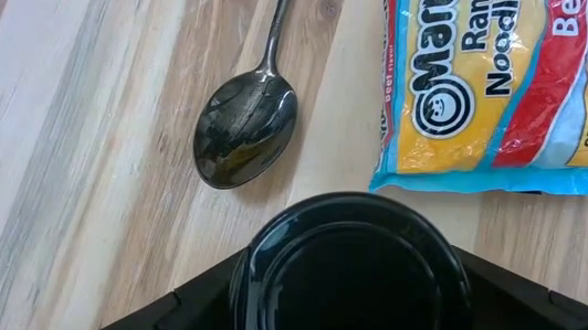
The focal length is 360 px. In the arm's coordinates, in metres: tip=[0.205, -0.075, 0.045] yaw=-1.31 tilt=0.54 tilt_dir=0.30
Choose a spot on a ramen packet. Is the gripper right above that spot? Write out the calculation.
Ramen packet: at (515, 112)
Spot straight below the gripper: (353, 262)
Gap right in the image ≈ 0.062 m
Gap up in the image ≈ 0.056 m
Image right, in the arm's axes = (cos(yaw), sin(yaw)) = (cos(-1.31), sin(-1.31)) = (0.258, -0.966)
Image up, in the arm's axes = (-sin(yaw), cos(yaw)) = (0.966, 0.258)
Move = gap right * image right + gap up * image up = 0.062 * (0.258, -0.966) + 0.056 * (0.966, 0.258) = (0.070, -0.045) m
Target = tip + move = (0.205, -0.075) + (0.070, -0.045) = (0.275, -0.120) m
Length of the move = sqrt(0.070^2 + (-0.045)^2) = 0.083 m
Lined up (within 0.02 m)? 0.083 >= 0.02, so no
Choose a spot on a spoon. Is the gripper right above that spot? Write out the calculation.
Spoon: at (248, 117)
Spot straight below the gripper: (353, 262)
Gap right in the image ≈ -0.041 m
Gap up in the image ≈ 0.060 m
Image right, in the arm's axes = (cos(yaw), sin(yaw)) = (cos(-1.31), sin(-1.31)) = (0.258, -0.966)
Image up, in the arm's axes = (-sin(yaw), cos(yaw)) = (0.966, 0.258)
Move = gap right * image right + gap up * image up = -0.041 * (0.258, -0.966) + 0.060 * (0.966, 0.258) = (0.047, 0.055) m
Target = tip + move = (0.205, -0.075) + (0.047, 0.055) = (0.252, -0.020) m
Length of the move = sqrt(0.047^2 + 0.055^2) = 0.072 m
Lined up (within 0.02 m)? 0.072 >= 0.02, so no
